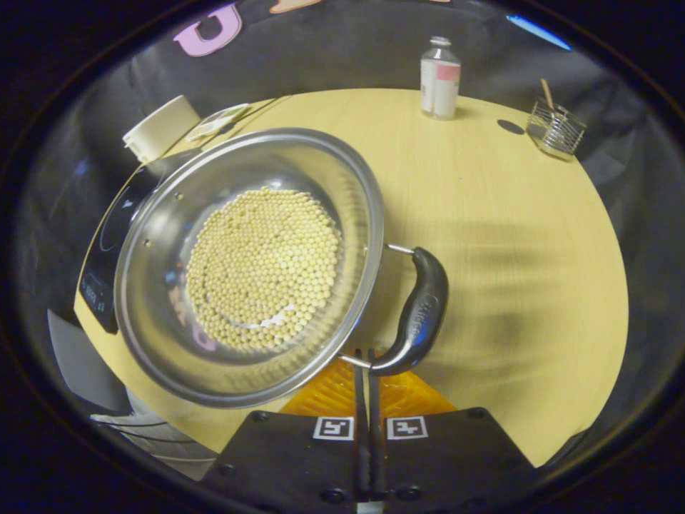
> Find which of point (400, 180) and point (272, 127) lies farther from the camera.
Point (272, 127)
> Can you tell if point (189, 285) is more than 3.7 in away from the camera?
Yes
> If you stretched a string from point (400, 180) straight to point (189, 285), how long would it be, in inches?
10.9 in
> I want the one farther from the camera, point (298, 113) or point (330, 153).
Point (298, 113)
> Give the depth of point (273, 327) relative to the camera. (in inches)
7.3 in
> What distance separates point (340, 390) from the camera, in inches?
3.6 in
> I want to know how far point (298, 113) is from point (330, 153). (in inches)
12.4 in
